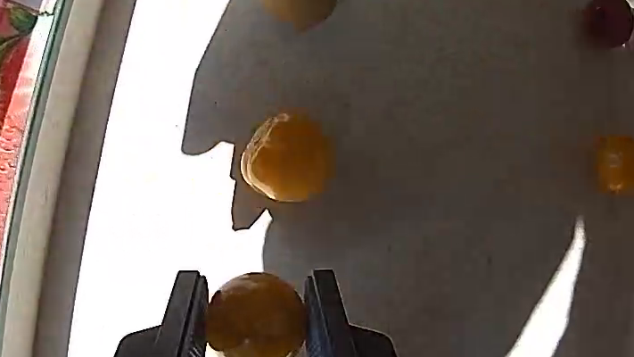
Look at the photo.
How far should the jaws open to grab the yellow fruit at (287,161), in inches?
It's about 0.9 in across.
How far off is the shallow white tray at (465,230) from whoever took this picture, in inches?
Close to 6.5 in.
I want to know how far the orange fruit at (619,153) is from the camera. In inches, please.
Its depth is about 6.3 in.
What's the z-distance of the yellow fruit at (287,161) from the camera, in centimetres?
14.4 cm or so.
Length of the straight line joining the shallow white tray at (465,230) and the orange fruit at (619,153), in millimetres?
About 64 mm apart.
